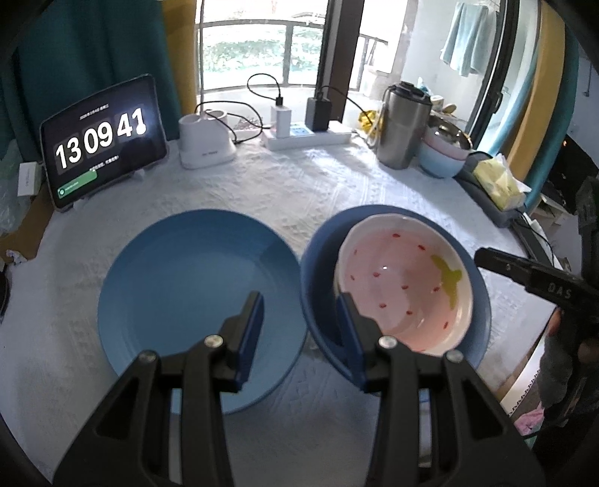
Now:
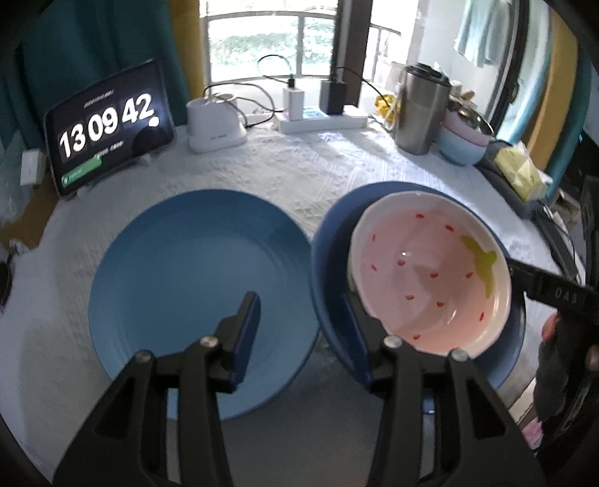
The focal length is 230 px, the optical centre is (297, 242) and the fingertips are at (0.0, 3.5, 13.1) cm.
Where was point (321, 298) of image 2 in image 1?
[309, 305]
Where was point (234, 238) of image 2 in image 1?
[229, 254]
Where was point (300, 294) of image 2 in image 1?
[289, 302]
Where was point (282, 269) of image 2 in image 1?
[272, 281]
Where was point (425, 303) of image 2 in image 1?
[396, 311]
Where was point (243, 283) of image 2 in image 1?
[238, 294]
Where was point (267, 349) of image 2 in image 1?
[261, 351]
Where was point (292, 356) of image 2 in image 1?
[284, 356]
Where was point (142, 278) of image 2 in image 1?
[144, 290]
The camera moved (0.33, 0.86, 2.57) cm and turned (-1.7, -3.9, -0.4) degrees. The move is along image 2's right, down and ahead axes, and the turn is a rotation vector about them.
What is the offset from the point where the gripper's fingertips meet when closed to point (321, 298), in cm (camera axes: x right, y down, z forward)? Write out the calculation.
Same point in image 1: (309, 305)
Lens distortion: small
With the camera's turn undone = (309, 305) rotated by (1.7, 3.9, 0.4) degrees = (324, 298)
Disparity in x = 324 - 321 = 3 px, too small to triangulate
Depth ≈ 10.8 cm
Right of the camera = (x - centre x) · depth / focal length = (321 - 297) · 10.8 / 230 = 1.1 cm
Down from the camera = (y - centre y) · depth / focal length = (298 - 242) · 10.8 / 230 = 2.6 cm
Offset = (right, down, depth) - fingertips = (1.1, 2.6, 10.8) - (0.0, 3.5, 13.1) = (1.1, -0.9, -2.3) cm
Between the fingers? maybe
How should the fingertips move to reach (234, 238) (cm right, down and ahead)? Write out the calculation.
Same point in image 1: (229, 254)
Lens distortion: too large to triangulate
Depth ≈ 20.1 cm
Right of the camera = (x - centre x) · depth / focal length = (234 - 297) · 20.1 / 230 = -5.5 cm
Down from the camera = (y - centre y) · depth / focal length = (238 - 242) · 20.1 / 230 = -0.3 cm
Offset = (right, down, depth) - fingertips = (-5.5, -0.3, 20.1) - (0.0, 3.5, 13.1) = (-5.5, -3.8, 7.0) cm
Between the fingers? no
